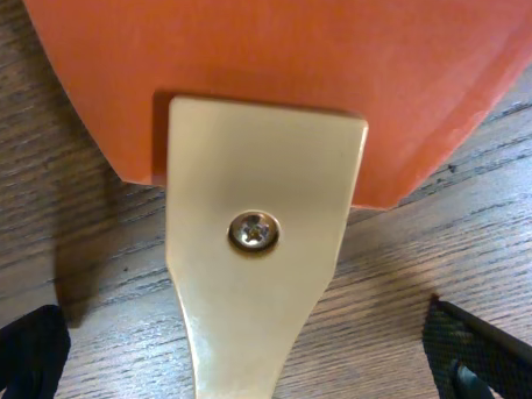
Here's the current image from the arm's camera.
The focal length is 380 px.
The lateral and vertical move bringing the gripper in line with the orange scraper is 6mm right and 58mm up.
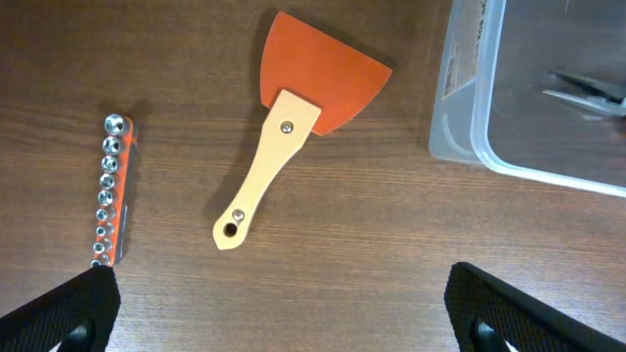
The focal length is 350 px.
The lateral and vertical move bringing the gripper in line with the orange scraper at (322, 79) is 29mm right and 11mm up.
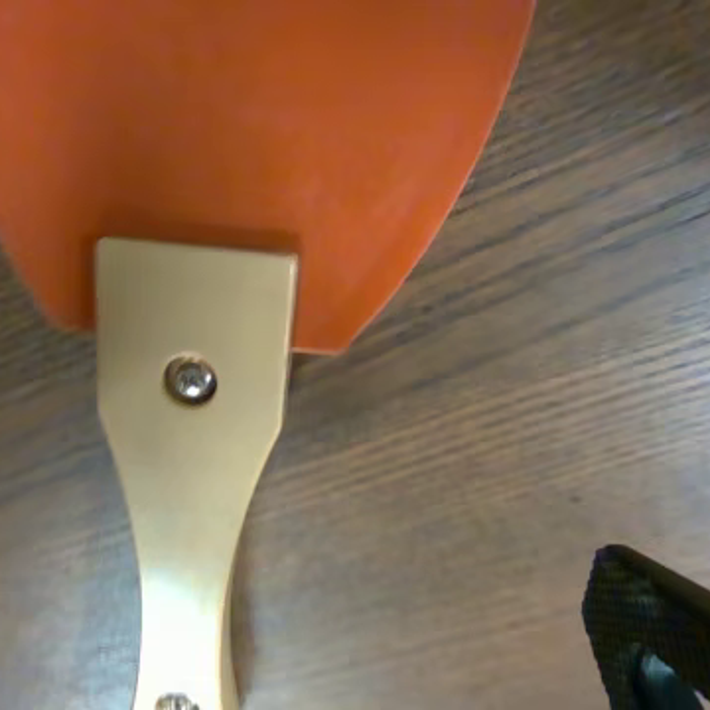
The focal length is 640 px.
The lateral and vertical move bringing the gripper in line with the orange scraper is 10mm left and 57mm up.
